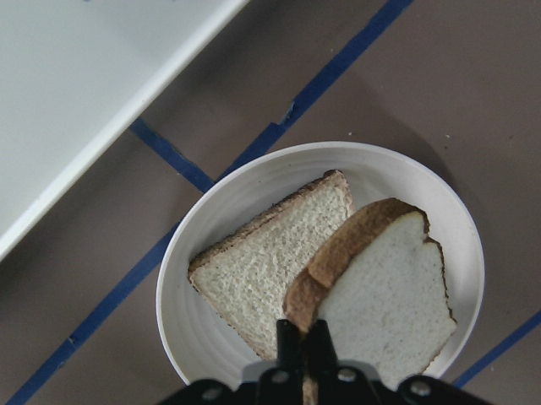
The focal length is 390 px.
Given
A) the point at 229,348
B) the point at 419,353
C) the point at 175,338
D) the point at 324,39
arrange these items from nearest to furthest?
the point at 419,353, the point at 324,39, the point at 175,338, the point at 229,348

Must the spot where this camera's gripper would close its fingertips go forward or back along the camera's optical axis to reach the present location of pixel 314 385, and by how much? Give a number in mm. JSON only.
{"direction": "back", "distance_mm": 25}

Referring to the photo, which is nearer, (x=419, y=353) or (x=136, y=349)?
(x=419, y=353)

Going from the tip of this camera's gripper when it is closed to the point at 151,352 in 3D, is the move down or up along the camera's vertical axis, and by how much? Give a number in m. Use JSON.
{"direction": "down", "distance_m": 0.044}

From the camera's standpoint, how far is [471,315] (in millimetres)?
247

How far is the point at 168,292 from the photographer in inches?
8.89

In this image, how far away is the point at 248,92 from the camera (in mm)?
217

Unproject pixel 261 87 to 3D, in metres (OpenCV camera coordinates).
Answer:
(-0.006, -0.064, 0.217)

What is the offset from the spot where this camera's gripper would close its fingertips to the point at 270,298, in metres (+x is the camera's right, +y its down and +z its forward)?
(-0.013, 0.000, 0.078)

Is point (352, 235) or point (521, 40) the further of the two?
point (521, 40)

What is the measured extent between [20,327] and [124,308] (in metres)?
0.067

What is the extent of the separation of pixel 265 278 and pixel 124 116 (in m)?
0.120

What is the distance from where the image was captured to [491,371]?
29.9 centimetres

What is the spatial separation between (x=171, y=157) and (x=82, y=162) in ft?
0.155

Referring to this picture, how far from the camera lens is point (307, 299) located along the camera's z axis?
145 mm

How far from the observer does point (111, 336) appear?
25.8 cm

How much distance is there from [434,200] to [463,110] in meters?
0.057

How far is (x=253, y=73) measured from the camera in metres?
0.215

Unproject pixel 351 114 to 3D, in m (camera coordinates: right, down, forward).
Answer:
(0.045, -0.051, 0.226)

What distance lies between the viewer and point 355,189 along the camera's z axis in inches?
9.31

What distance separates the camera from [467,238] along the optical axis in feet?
0.757

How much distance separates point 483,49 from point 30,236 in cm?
28.4

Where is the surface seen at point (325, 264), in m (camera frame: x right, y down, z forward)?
(0.020, 0.023, 0.148)

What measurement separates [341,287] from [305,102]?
0.116m

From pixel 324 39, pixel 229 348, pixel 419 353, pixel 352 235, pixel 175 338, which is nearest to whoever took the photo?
pixel 352 235

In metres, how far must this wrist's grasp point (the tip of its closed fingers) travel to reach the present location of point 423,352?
0.072

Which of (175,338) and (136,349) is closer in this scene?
(175,338)
